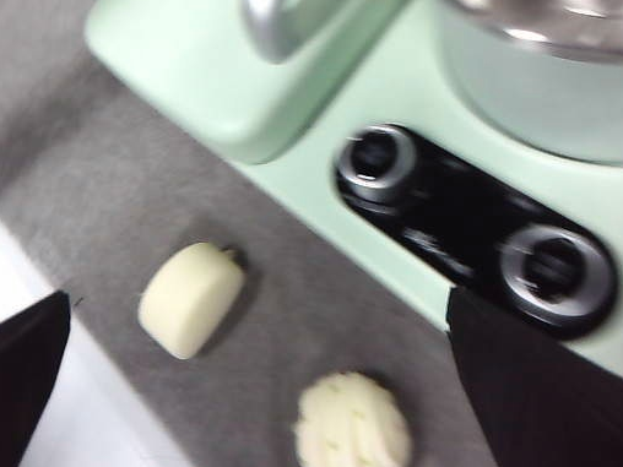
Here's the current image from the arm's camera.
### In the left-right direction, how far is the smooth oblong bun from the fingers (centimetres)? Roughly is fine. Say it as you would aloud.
four centimetres to the left

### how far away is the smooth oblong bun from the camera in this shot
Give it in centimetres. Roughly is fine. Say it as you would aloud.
thirty-one centimetres

